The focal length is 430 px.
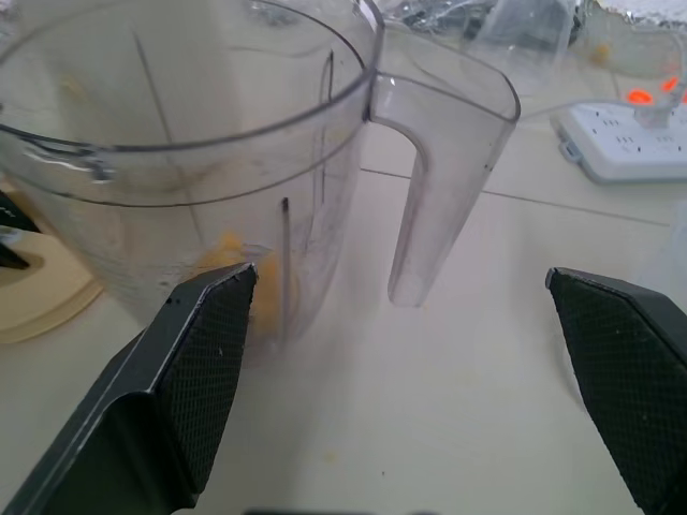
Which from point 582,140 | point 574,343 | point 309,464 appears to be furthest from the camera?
point 582,140

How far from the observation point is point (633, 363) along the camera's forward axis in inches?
2.75

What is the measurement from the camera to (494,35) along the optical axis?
0.454 metres

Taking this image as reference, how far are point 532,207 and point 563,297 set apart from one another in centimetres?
27.5

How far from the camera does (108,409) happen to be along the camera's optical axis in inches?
2.11

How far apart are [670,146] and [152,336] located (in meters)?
0.485

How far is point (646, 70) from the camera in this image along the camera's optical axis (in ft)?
1.626

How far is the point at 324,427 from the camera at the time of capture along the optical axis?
0.710 ft

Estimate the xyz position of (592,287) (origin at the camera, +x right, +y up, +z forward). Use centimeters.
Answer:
(5.0, -0.6, 8.3)

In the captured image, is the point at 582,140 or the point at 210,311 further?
the point at 582,140

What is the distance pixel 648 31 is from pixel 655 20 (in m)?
0.015

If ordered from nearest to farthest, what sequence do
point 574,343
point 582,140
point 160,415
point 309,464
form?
point 160,415 < point 574,343 < point 309,464 < point 582,140

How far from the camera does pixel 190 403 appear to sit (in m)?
0.065

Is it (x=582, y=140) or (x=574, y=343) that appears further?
(x=582, y=140)

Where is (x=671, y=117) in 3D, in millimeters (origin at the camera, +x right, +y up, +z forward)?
(339, 141, 429)

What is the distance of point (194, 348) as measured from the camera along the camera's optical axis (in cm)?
6.6

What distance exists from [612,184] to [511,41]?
19.2cm

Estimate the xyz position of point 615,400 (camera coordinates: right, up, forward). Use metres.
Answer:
(0.050, -0.026, 0.075)

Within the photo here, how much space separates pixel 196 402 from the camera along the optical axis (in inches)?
2.63

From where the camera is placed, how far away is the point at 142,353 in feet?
0.201

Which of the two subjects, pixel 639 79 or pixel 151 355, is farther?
pixel 639 79

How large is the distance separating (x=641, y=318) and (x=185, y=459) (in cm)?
7.6
